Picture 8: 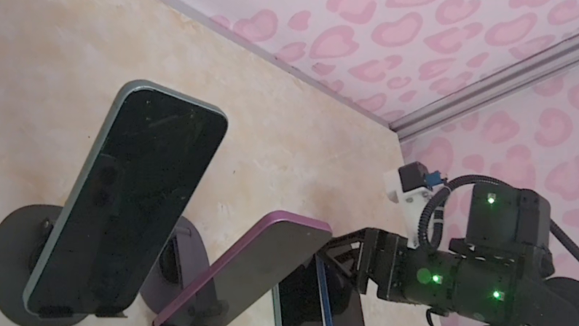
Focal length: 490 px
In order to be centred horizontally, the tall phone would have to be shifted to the right.
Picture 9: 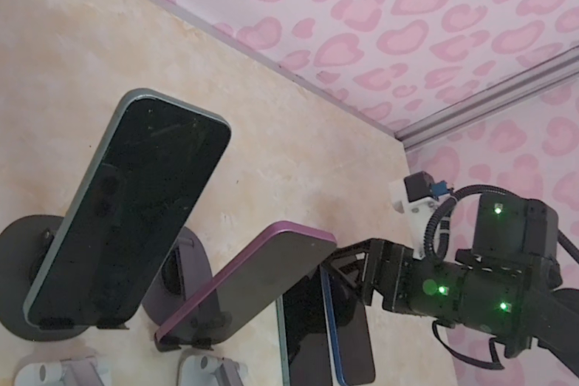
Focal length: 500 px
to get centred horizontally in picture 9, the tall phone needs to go right.
